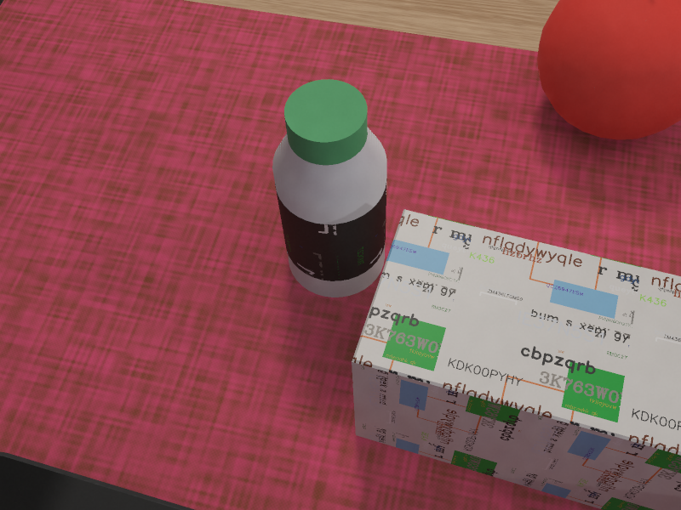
What's the range from the camera to the surface at column 632, row 112? Answer in mm.
359 mm
Along the viewing direction, how far away is the bottle located at column 331, row 189? Answer in mm.
298 mm
When you look at this picture and think about how far things are from the camera, which would you say is nearer, the surface at column 150, row 304 or the surface at column 432, row 445?
the surface at column 432, row 445
